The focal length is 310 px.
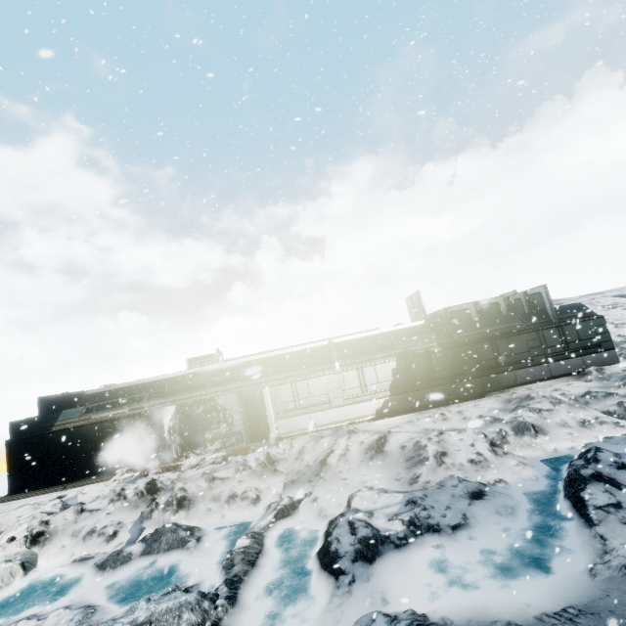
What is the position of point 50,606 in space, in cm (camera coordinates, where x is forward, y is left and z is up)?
(814, 683, -764)

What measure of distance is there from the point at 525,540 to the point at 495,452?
3.65 meters

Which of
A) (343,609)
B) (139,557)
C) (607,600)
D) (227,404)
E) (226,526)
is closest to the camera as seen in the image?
(607,600)

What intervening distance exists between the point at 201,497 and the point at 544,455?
1225cm

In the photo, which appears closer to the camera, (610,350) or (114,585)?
(114,585)

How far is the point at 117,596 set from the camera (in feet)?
26.8

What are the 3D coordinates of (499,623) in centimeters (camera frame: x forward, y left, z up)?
(497, -296, -493)

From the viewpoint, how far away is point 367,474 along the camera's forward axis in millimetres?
11125

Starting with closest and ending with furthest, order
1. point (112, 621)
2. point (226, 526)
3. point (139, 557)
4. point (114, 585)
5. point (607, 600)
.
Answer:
point (607, 600), point (112, 621), point (114, 585), point (139, 557), point (226, 526)

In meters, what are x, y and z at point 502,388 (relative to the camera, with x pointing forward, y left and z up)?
(16.20, -9.80, -3.92)

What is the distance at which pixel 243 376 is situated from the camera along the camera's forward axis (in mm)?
23828

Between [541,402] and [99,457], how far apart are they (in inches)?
836

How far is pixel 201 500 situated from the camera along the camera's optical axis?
1166cm

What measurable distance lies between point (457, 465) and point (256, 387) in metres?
10.1

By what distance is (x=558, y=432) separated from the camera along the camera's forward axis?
11.3 m

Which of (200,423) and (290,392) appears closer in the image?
(290,392)

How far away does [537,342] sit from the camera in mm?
16469

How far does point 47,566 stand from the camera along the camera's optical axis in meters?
10.0

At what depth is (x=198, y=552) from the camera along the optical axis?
29.7 ft

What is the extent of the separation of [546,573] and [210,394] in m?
14.9

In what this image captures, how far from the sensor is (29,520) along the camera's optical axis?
38.4 feet

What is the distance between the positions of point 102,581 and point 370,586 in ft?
24.9

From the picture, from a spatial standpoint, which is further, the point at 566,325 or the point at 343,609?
the point at 566,325
